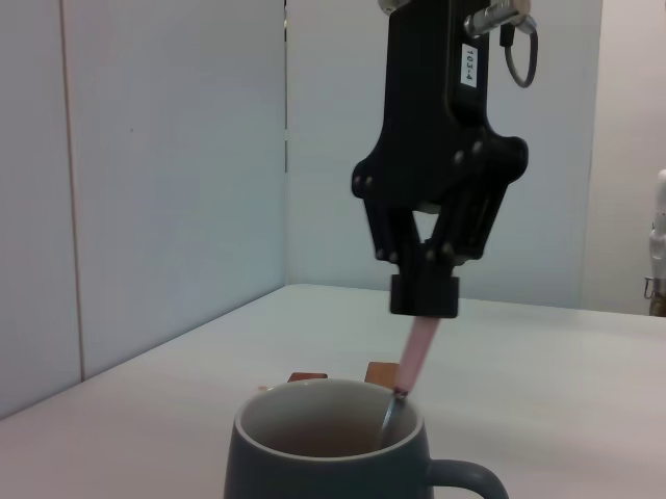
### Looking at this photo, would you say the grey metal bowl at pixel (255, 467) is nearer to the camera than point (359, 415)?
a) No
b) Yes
b

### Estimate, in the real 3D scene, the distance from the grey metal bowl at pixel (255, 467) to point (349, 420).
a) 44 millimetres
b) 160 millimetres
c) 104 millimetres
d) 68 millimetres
d

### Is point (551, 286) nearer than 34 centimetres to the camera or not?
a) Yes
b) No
b

